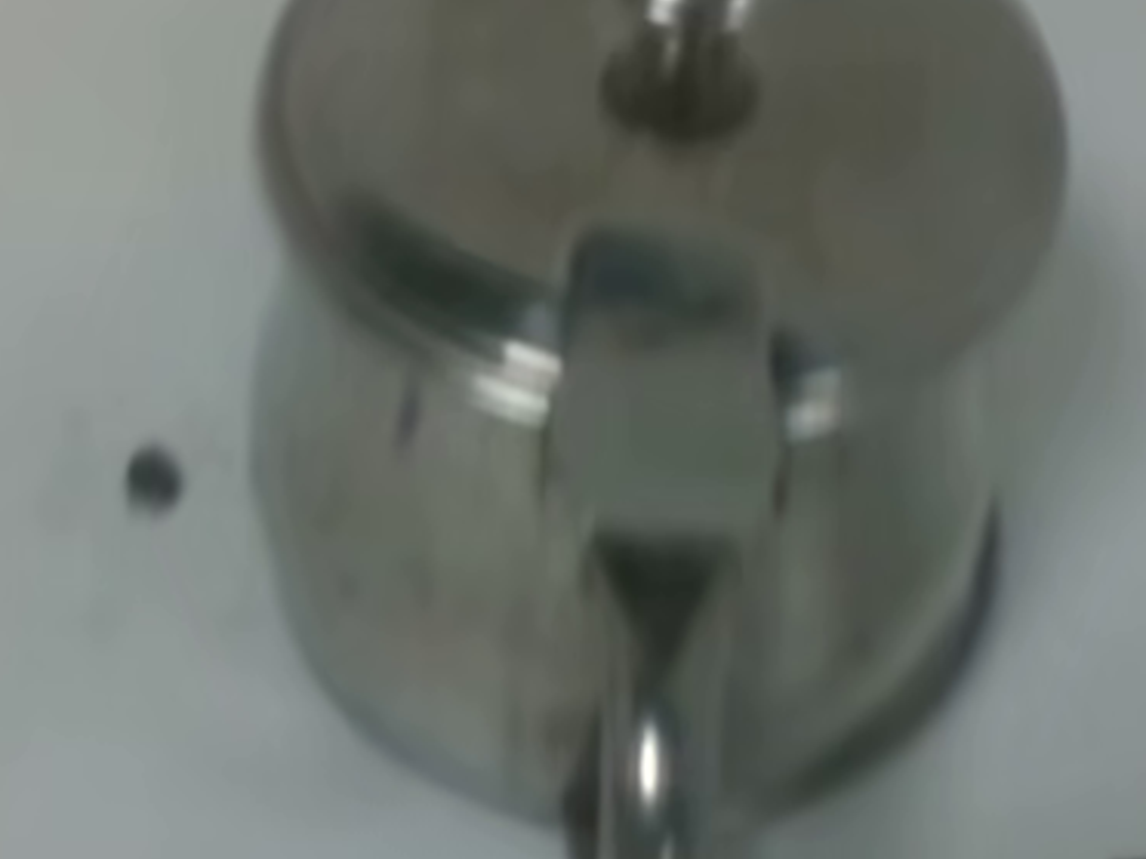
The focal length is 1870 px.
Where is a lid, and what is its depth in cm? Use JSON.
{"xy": [725, 47], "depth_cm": 16.4}
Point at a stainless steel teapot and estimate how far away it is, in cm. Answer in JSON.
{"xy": [663, 149], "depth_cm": 16.0}
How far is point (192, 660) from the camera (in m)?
0.244
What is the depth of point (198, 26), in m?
0.299
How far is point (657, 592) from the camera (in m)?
0.156
